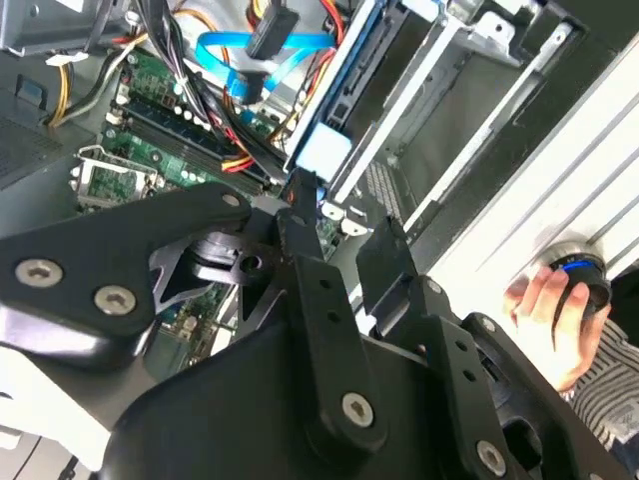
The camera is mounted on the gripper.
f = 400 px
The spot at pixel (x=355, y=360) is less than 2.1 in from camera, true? No
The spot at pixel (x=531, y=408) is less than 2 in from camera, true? No
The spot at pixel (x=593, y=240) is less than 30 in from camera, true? Yes
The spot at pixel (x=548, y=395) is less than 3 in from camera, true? No
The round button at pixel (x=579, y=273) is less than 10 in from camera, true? No
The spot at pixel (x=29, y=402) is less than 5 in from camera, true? Yes
